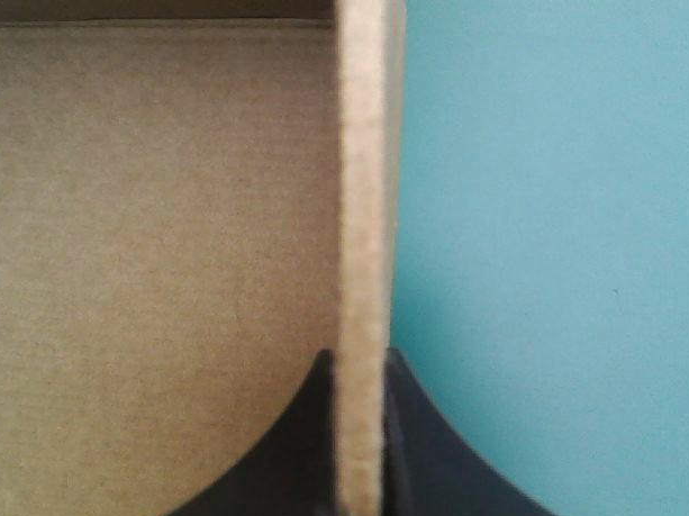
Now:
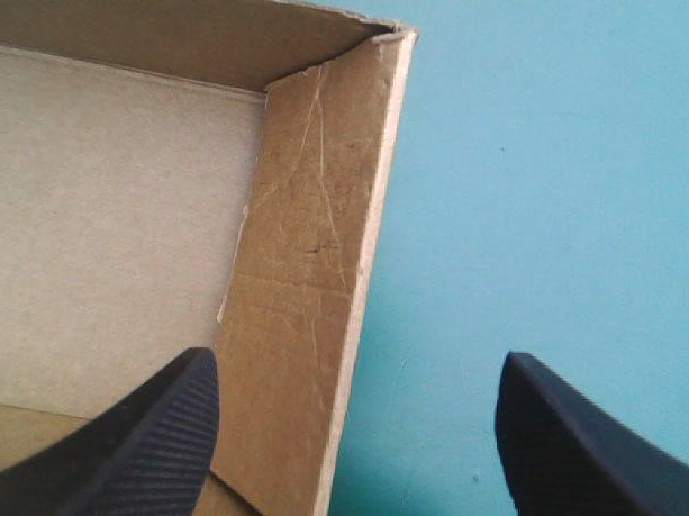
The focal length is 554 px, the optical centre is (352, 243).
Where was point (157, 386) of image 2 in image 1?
on the gripper
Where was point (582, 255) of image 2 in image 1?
out of view
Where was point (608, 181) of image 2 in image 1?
out of view
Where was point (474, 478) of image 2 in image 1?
out of view
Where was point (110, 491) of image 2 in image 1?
on the gripper
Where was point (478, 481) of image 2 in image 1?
out of view
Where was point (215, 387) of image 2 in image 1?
on the gripper
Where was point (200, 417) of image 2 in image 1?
on the gripper
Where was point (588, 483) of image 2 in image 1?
on the gripper
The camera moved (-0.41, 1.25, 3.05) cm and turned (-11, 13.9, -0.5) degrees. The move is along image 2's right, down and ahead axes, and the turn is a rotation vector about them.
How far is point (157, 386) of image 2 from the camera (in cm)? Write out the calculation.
Same point in image 1: it moves with the camera, so can't triangulate
Depth by eye ≈ 9.9 cm
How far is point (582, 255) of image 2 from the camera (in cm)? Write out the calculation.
Same point in image 1: out of view, so can't triangulate
Depth by eye ≈ 30.1 cm
